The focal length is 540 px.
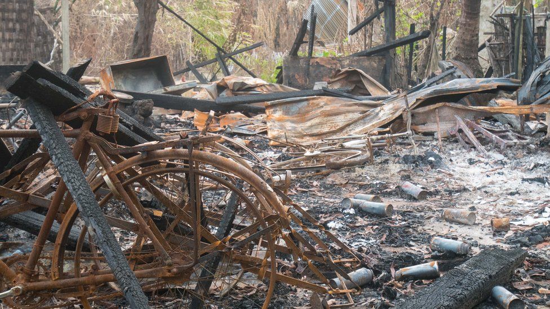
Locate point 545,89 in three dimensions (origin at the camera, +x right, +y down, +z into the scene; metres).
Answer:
(4.92, -1.18, 9.77)

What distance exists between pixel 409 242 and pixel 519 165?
3340mm

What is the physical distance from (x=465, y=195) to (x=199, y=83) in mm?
10335

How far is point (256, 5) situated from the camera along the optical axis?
2323cm

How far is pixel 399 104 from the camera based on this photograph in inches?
372

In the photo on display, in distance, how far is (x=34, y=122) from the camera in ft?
9.96

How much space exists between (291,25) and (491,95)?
13.9 m

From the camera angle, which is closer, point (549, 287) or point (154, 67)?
point (549, 287)

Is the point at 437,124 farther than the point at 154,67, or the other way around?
the point at 154,67

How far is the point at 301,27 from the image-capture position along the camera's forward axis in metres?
14.0

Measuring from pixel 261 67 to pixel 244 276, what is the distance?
17.5 meters

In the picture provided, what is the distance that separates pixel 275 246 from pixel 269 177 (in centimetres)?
54

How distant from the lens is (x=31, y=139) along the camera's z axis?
358cm

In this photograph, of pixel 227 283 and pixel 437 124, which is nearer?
pixel 227 283

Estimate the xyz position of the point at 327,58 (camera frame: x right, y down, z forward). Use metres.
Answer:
(1.41, -2.59, 14.52)

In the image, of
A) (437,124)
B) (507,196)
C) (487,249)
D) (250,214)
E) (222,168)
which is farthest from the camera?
(437,124)

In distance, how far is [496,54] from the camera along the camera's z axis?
622 inches

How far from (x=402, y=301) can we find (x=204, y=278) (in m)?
1.39

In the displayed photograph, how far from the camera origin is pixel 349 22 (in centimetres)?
1991

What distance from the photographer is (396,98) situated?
9.95m

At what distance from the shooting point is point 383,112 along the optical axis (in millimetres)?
9547

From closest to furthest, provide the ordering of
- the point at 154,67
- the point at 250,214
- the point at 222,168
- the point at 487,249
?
the point at 222,168 → the point at 250,214 → the point at 487,249 → the point at 154,67

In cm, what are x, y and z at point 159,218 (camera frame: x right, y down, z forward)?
(-86, 48, 398)
